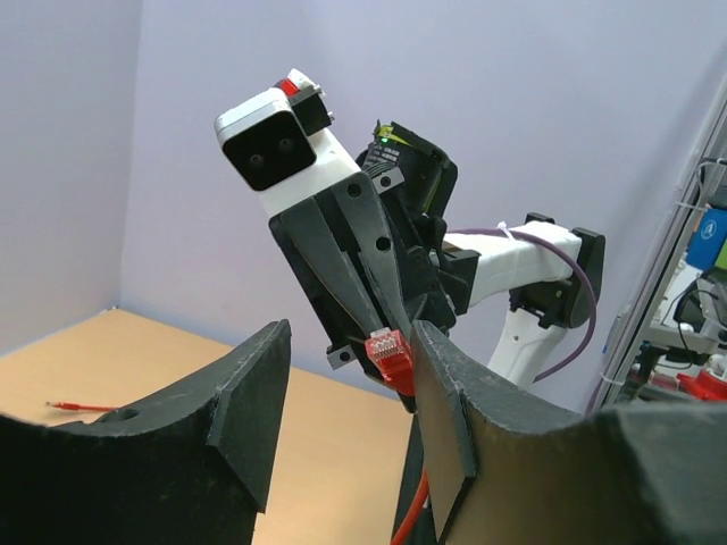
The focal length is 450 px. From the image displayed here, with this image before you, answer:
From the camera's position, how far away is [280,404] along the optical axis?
0.411 ft

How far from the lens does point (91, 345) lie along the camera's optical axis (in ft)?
2.614

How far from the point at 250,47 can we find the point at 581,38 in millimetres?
570

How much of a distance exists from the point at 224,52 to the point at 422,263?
0.768m

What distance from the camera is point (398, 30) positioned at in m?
0.757

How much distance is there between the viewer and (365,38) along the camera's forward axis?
2.526 feet

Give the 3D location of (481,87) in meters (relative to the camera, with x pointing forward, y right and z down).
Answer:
(0.758, 0.196, -0.327)

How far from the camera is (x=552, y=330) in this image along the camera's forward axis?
1.726ft

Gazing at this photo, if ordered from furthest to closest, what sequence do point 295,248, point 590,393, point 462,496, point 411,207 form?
point 590,393 > point 411,207 > point 295,248 > point 462,496

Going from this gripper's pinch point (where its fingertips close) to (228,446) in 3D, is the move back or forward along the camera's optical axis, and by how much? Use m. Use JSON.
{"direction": "back", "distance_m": 0.070}

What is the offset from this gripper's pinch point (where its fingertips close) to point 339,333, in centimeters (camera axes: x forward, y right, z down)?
(11.0, -1.0, 1.5)

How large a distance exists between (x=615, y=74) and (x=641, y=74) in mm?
39

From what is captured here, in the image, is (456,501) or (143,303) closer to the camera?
(456,501)

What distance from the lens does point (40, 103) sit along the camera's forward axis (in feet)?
2.216

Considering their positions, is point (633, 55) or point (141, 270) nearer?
point (633, 55)

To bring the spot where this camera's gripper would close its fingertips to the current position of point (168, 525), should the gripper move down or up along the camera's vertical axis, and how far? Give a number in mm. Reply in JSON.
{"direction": "down", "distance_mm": 19}

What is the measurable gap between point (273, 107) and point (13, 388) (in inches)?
26.91

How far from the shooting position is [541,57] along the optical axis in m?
0.727

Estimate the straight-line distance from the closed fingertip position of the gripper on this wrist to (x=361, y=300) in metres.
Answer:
0.067

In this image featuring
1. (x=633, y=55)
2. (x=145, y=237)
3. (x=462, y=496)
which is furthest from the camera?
(x=145, y=237)

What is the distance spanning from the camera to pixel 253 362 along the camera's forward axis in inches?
4.02

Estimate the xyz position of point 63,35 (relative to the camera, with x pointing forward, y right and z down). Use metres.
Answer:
(0.676, -0.467, -0.374)

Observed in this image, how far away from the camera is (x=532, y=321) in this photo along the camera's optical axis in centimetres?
53.8

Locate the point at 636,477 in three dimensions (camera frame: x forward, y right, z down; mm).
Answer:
(31, 19, 14)

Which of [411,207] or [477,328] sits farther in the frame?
[477,328]

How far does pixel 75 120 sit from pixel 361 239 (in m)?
0.760

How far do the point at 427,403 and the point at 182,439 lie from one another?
5.3 centimetres
